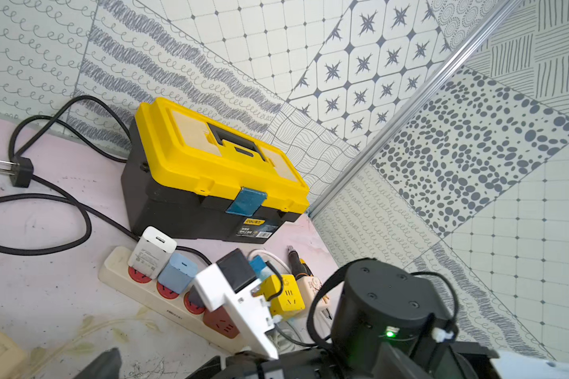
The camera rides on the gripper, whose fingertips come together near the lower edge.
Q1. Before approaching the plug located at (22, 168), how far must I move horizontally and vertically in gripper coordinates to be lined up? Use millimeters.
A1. Left: 318 mm / down: 28 mm.

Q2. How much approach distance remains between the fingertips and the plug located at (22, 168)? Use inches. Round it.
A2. Approx. 12 in.

